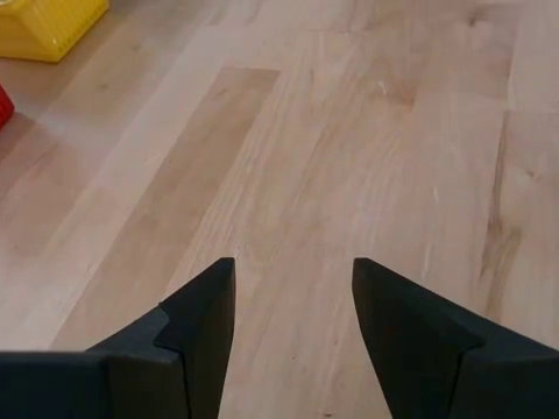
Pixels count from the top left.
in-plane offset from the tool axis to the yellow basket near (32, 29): left 0.198 meters, then up 0.093 meters
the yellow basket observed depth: 0.313 meters
